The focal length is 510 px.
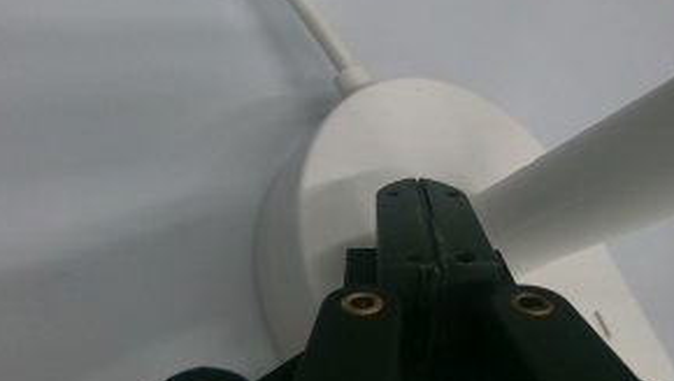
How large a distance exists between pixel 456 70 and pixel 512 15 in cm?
6.3

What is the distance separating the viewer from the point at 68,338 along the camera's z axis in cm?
10.7

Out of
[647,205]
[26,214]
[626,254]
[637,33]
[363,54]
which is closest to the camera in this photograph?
[647,205]

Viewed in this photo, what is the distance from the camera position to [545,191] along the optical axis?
99mm

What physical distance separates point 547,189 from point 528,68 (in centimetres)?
14.8

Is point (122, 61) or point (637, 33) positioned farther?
point (637, 33)

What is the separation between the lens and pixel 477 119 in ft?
0.481

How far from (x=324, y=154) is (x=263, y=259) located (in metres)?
0.029

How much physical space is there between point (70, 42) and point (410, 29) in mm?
121

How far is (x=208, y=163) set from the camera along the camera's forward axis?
136 mm

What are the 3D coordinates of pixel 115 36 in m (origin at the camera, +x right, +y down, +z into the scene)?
(-0.059, -0.041, 0.139)

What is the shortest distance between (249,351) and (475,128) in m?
0.086

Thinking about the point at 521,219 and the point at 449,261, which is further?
the point at 521,219

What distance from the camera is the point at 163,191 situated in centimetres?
12.8

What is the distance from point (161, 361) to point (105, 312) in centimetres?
1.6

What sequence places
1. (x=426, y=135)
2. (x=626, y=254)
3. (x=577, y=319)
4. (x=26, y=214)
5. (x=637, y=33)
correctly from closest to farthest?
(x=577, y=319) → (x=26, y=214) → (x=426, y=135) → (x=626, y=254) → (x=637, y=33)

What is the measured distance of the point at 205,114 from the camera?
14.2 centimetres

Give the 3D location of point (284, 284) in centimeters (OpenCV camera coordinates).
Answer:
(-1.1, 2.1, 11.3)

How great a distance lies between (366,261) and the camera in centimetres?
9.5

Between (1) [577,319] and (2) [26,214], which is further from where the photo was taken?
(2) [26,214]

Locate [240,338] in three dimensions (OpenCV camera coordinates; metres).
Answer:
(-0.023, 0.035, 0.122)

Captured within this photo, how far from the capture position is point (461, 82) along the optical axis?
202 millimetres

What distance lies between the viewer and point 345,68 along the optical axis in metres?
0.149
